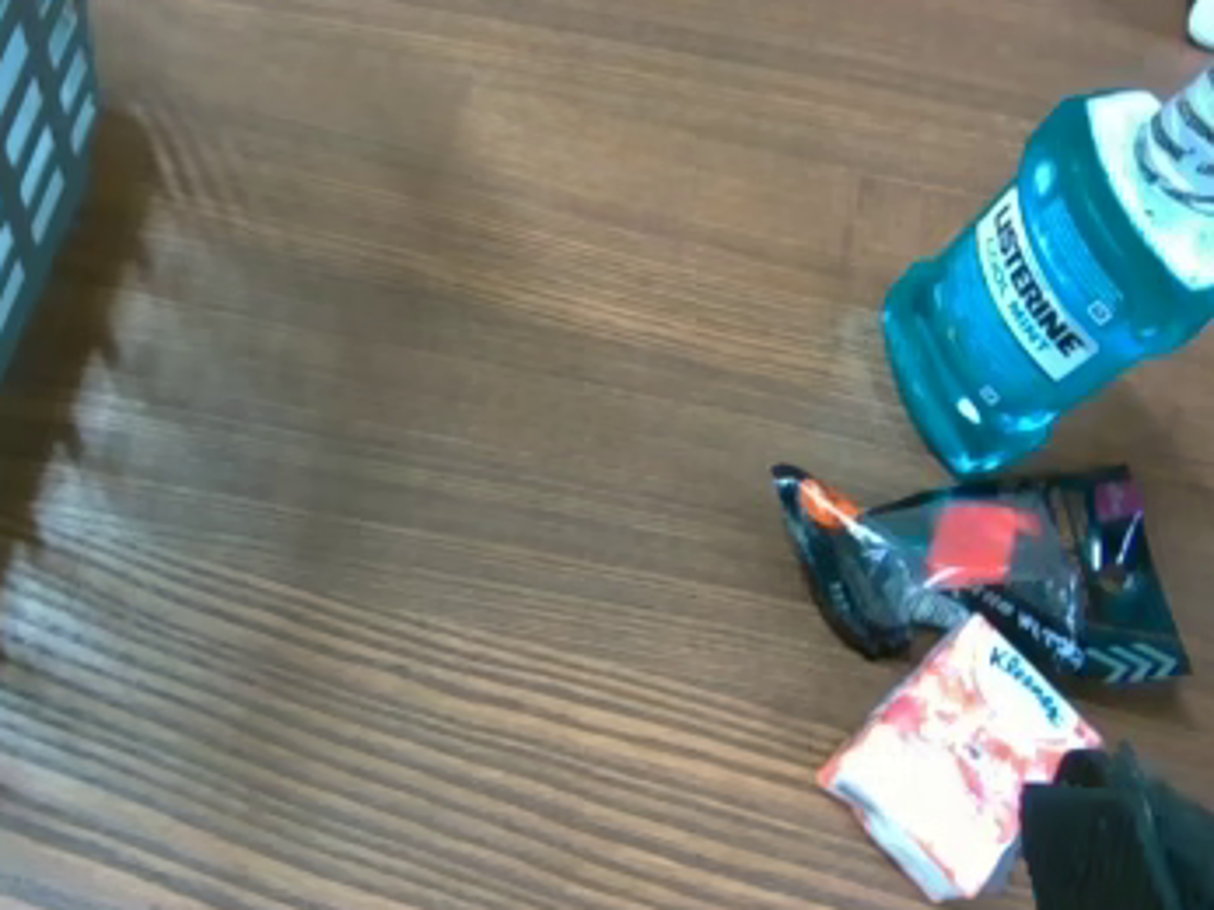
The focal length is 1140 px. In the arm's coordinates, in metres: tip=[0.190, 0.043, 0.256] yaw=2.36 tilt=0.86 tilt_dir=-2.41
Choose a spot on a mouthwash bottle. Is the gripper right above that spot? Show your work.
Mouthwash bottle: pixel (1082, 281)
Going straight down, the gripper lands at: (408, 874)
Offset right in the picture ≈ 0.183 m
Offset up in the picture ≈ 0.156 m
Picture right, in the arm's axes = (cos(yaw), sin(yaw)) = (cos(2.36), sin(2.36)) = (-0.710, 0.704)
Picture up, in the arm's axes = (-sin(yaw), cos(yaw)) = (-0.704, -0.710)
Move = offset right × picture right + offset up × picture up = 0.183 × (-0.710, 0.704) + 0.156 × (-0.704, -0.710) = (-0.240, 0.018) m
Target = tip + move = (0.190, 0.043) + (-0.240, 0.018) = (-0.050, 0.061) m
Distance to move = √((-0.240)² + 0.018²) = 0.241 m
Lined up (within 0.02 m)? 0.241 ≥ 0.02, so no
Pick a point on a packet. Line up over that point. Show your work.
Packet: pixel (1019, 551)
Going straight down, the gripper lands at: (408, 874)
Offset right in the picture ≈ 0.200 m
Offset up in the picture ≈ 0.102 m
Picture right, in the arm's axes = (cos(yaw), sin(yaw)) = (cos(2.36), sin(2.36)) = (-0.710, 0.704)
Picture up, in the arm's axes = (-sin(yaw), cos(yaw)) = (-0.704, -0.710)
Move = offset right × picture right + offset up × picture up = 0.200 × (-0.710, 0.704) + 0.102 × (-0.704, -0.710) = (-0.214, 0.068) m
Target = tip + move = (0.190, 0.043) + (-0.214, 0.068) = (-0.024, 0.111) m
Distance to move = √((-0.214)² + 0.068²) = 0.225 m
Lined up before moving (within 0.02 m)? 0.225 ≥ 0.02, so no
